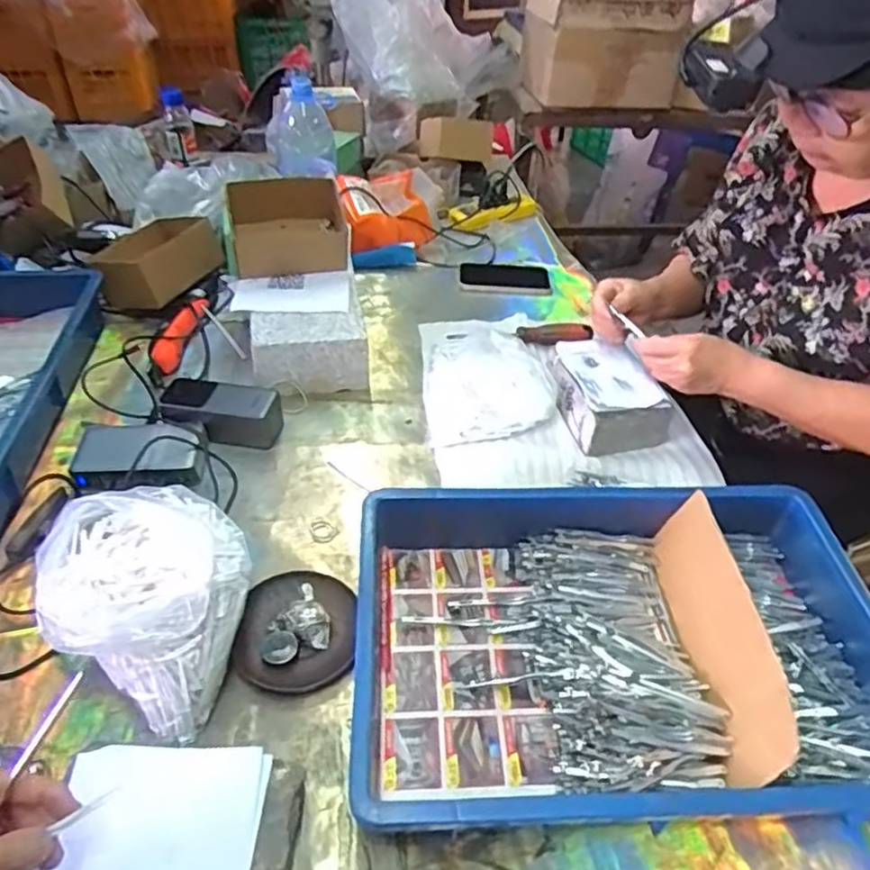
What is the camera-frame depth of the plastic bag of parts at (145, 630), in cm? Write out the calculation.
Opposite edges: (168, 486), (168, 742)
Actual size parallel to the image plane ~ 20.8 cm
Size in pixels = 742 - 486 = 256 px
Focal length ~ 670 px
Depth = focal length * actual size / size in pixels = 670 * 20.8 / 256 = 54.4 cm
